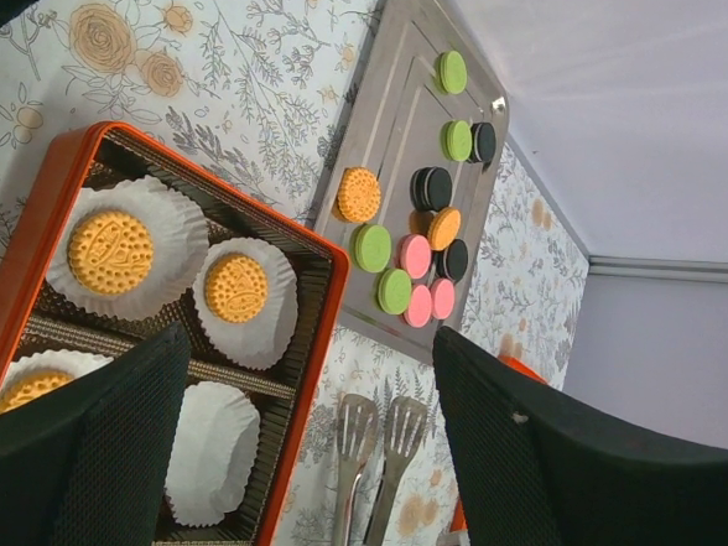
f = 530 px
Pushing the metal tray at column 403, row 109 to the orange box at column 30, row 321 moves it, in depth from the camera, closer
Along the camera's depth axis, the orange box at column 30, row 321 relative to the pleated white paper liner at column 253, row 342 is closer.
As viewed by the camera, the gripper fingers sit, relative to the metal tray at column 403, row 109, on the left.
